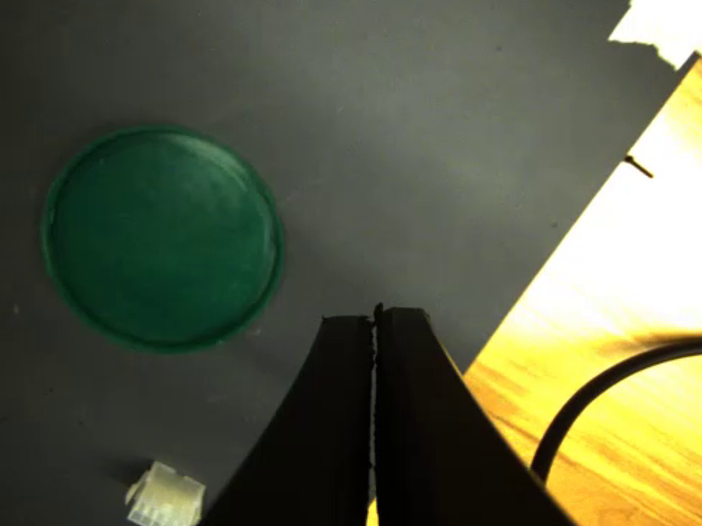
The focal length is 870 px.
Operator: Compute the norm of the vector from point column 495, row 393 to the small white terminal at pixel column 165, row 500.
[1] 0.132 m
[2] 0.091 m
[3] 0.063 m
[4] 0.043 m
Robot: 1
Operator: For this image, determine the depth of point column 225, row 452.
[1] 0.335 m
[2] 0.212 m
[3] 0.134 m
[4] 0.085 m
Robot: 1
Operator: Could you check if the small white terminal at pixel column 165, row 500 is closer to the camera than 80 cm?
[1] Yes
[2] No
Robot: 1
